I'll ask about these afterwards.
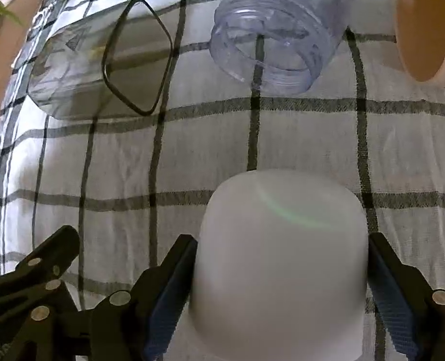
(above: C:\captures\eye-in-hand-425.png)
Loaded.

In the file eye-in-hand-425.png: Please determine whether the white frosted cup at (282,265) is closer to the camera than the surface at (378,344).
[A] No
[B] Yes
B
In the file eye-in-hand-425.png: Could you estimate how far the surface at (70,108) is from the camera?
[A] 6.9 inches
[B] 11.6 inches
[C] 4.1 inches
A
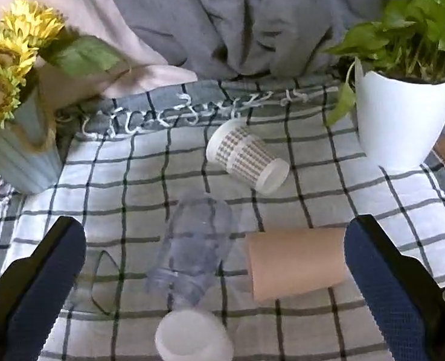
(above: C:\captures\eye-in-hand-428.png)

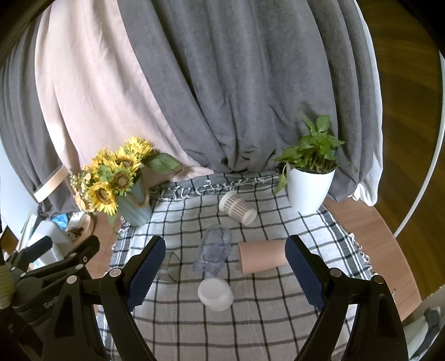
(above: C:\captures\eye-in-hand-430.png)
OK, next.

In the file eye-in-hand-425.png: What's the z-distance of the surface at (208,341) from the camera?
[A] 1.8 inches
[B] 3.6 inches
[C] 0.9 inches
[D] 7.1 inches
B
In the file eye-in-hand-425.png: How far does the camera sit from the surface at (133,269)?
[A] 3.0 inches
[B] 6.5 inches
B
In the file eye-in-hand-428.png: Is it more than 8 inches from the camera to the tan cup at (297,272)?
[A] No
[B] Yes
B
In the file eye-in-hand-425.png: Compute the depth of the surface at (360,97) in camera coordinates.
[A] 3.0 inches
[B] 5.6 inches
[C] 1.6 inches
B
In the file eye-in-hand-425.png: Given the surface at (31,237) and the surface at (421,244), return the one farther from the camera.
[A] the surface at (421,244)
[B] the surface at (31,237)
B
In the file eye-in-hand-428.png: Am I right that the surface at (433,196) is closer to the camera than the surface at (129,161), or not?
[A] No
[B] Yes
B
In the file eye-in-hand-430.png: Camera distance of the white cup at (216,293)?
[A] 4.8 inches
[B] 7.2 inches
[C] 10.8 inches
C
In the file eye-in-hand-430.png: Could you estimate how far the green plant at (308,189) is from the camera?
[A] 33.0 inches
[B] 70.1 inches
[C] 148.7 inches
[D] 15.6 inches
D
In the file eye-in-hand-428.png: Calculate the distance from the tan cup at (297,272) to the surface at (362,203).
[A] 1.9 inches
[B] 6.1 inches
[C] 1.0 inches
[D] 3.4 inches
B
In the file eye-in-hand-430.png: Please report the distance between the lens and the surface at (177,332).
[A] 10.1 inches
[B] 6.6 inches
A
